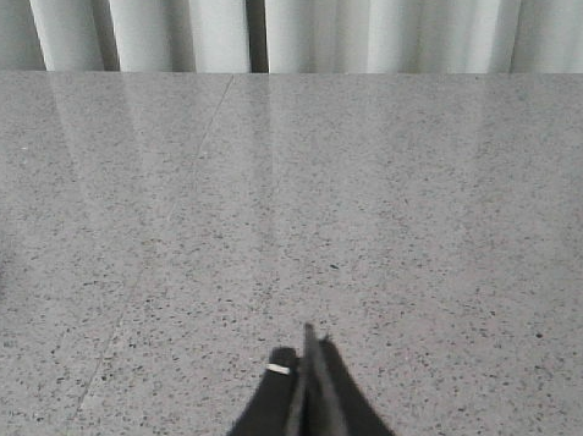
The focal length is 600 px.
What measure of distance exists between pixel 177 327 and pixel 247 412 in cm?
26.4

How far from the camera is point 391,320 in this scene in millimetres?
344

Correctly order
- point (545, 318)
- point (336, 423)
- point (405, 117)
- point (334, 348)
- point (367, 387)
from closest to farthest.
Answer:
1. point (336, 423)
2. point (334, 348)
3. point (367, 387)
4. point (545, 318)
5. point (405, 117)

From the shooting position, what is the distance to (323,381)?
9.5cm

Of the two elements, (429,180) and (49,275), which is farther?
(429,180)

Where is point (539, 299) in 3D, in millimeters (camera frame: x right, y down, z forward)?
(146, 48, 356)

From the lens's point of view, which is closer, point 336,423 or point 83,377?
point 336,423

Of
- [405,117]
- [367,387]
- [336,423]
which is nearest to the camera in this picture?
[336,423]

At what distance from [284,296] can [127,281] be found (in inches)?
3.94

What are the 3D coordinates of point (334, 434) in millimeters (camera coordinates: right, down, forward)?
(6, 29, 81)

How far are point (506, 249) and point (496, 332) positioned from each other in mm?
82

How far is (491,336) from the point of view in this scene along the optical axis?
0.33m

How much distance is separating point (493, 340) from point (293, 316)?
111mm

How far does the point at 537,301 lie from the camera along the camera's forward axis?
0.35 m

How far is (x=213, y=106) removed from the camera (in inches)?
24.20

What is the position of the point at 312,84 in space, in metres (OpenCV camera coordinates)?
(0.023, -0.146, 0.661)

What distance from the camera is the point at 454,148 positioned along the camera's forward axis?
0.52 metres

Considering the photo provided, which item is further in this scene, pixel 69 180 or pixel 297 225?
pixel 69 180

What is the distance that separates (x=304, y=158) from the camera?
1.696ft

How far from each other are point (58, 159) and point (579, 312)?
0.42m

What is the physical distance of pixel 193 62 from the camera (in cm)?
72.2

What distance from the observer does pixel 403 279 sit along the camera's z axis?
14.77 inches
